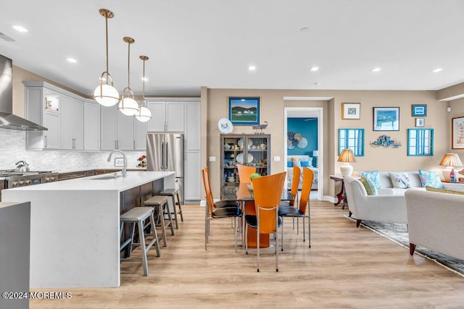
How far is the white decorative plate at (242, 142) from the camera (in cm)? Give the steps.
Edge pixels: (237, 142), (253, 142)
Physical size ≈ 34.3 cm
Size in pixels = 253 - 237 = 16 px
Focal length ≈ 220 px
Depth = focal length × physical size / size in pixels = 220 × 34.3 / 16 = 471.6 cm
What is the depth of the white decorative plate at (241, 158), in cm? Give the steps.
Edge pixels: (235, 158), (253, 158)
Physical size ≈ 39.2 cm
Size in pixels = 253 - 235 = 18 px
Depth = focal length × physical size / size in pixels = 220 × 39.2 / 18 = 479.1 cm
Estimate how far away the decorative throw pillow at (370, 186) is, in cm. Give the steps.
Edge pixels: (365, 177), (374, 195)
Physical size ≈ 30.4 cm
Size in pixels = √((374 - 365)² + (195 - 177)²) = 20 px
Depth = focal length × physical size / size in pixels = 220 × 30.4 / 20 = 334.4 cm
